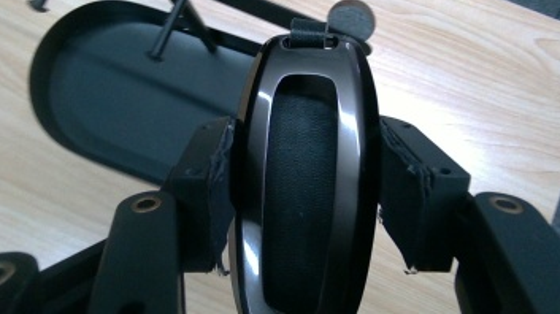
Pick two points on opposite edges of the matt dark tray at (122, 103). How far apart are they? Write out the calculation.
Physical size ≈ 16.4 cm
Opposite edges: (108, 165), (160, 12)
Size in pixels = √((160 - 108)² + (165 - 12)²) = 162 px
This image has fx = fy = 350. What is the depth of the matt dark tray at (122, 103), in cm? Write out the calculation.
Distance = focal length · physical size / size in pixels = 350 · 16.4 / 162 = 35.4 cm
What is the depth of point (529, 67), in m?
0.34
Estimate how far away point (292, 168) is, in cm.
8.5
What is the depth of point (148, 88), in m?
0.35
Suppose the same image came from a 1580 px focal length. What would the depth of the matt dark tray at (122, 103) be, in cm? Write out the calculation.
Distance = focal length · physical size / size in pixels = 1580 · 16.4 / 162 = 160.0 cm
